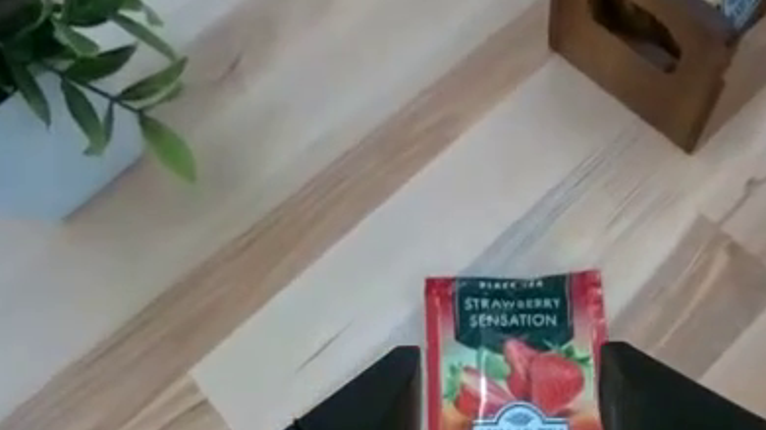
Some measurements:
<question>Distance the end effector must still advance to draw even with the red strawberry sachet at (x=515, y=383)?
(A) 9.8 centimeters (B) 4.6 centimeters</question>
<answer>A</answer>
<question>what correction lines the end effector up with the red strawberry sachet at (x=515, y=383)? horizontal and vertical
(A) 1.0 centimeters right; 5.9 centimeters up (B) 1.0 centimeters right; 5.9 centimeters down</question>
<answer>B</answer>
